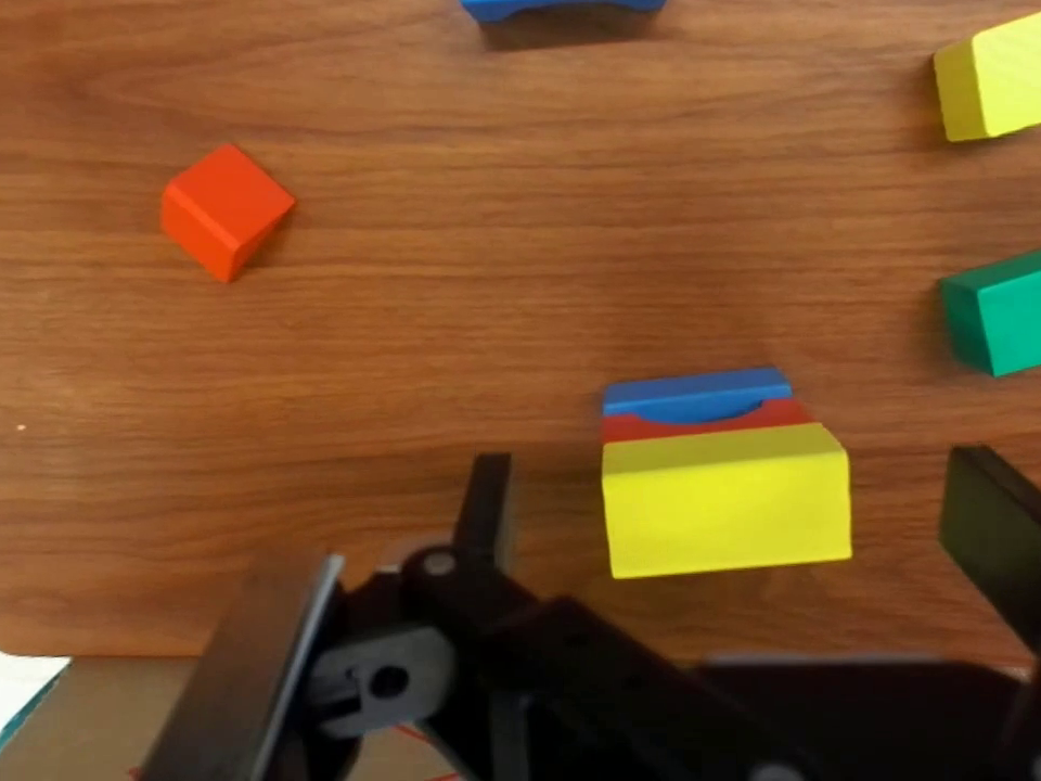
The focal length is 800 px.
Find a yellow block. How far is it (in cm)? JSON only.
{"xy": [728, 514], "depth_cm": 19.3}
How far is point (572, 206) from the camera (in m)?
0.267
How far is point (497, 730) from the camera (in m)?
0.096
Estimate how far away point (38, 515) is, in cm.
30.7
